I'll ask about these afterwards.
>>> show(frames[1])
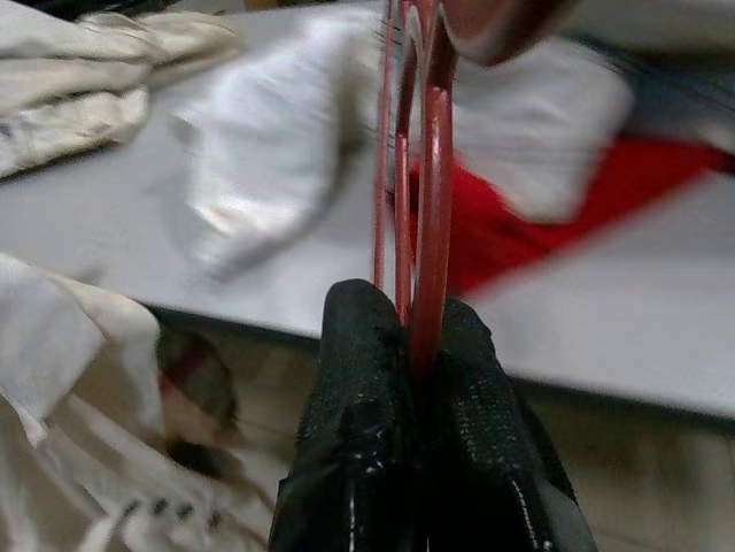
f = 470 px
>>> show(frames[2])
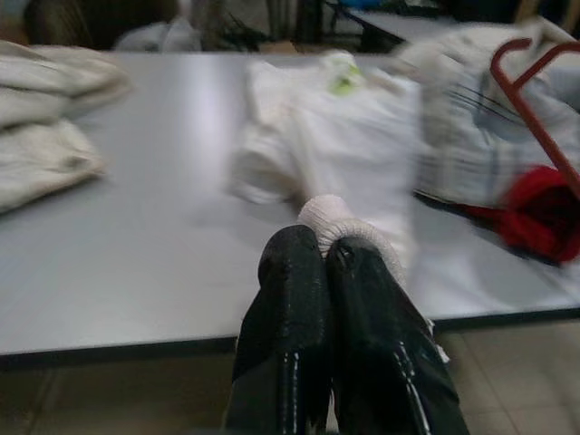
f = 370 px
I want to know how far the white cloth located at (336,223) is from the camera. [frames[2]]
about 0.09m
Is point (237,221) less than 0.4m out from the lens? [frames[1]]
yes
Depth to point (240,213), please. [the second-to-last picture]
about 0.28m
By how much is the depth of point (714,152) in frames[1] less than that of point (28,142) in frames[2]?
0.07m
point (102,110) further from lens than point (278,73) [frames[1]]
yes
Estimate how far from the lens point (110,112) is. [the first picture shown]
about 0.46m
